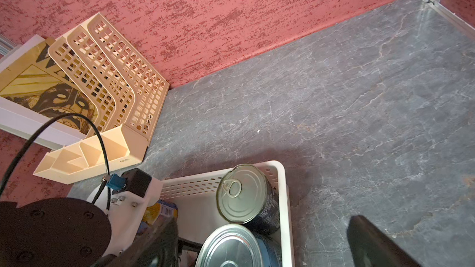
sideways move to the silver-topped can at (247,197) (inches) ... 0.7 left
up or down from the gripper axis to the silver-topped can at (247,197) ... down
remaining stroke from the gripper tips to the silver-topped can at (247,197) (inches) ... 4.5
